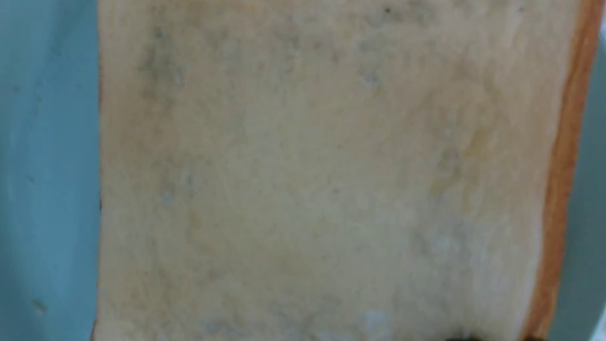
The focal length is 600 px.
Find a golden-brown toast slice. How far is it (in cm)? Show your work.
Position in the image: (310, 208)
Edge pixels: (102, 220), (542, 230)
Apparent size = sqrt((542 - 102)^2 + (230 - 220)^2) = 440 px
Actual size: about 9.1 cm
Distance from the camera = focal length * actual size / apparent size = 600 * 9.1 / 440 = 12.4 cm
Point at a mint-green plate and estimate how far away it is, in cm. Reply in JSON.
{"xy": [23, 208], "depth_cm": 19.9}
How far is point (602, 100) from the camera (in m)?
0.156
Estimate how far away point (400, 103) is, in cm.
10.7
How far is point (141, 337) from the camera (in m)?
0.136
